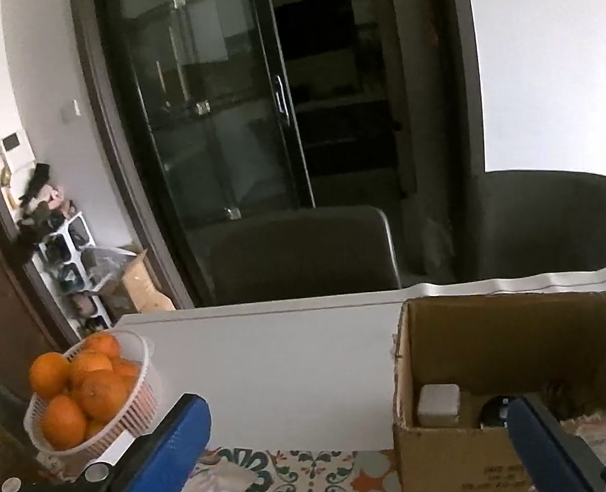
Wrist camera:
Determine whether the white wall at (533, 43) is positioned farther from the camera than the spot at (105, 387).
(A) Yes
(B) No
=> A
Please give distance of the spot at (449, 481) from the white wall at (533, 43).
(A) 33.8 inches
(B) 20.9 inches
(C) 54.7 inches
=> C
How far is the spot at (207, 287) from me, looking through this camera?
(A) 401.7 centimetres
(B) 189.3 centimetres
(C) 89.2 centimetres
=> B
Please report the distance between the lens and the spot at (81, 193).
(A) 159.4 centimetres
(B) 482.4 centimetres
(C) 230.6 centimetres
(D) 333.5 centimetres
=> A
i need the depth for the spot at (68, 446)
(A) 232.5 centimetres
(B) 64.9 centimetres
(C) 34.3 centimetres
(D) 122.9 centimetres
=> C
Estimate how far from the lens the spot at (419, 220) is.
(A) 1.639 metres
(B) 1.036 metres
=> A
